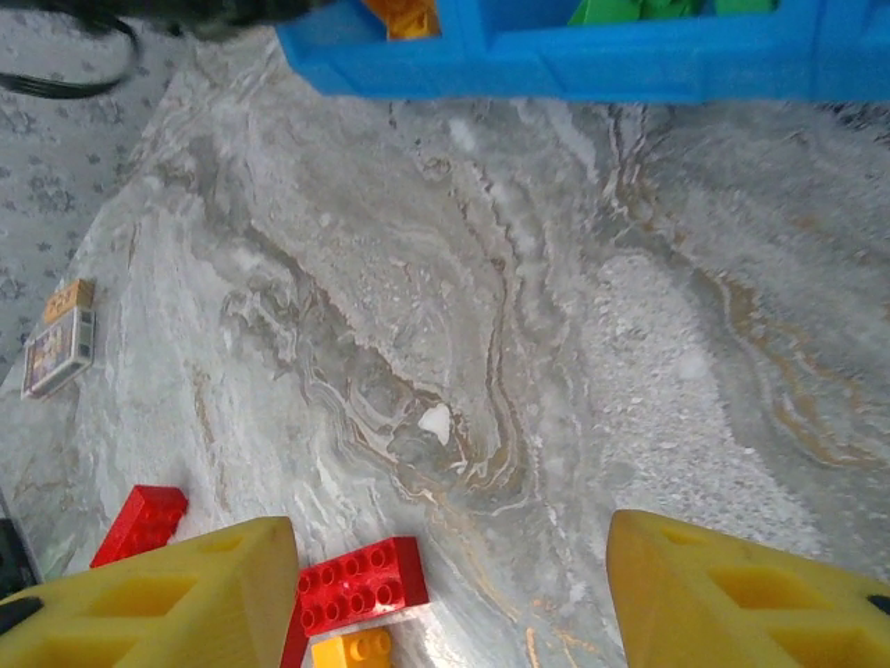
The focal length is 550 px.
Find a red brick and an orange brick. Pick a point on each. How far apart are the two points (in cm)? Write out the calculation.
Red brick: pixel (365, 582), depth ≈ 25.9 cm
Orange brick: pixel (351, 649), depth ≈ 24.1 cm
Offset across the image ≈ 2.2 cm
Depth offset = 25.9 - 24.1 = 1.8 cm
Total distance = √(offset across the image² + depth offset²) = √(2.2² + 1.8²) = 2.8 cm
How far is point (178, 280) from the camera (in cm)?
46.4
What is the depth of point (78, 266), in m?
0.581
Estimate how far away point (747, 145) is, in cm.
24.3
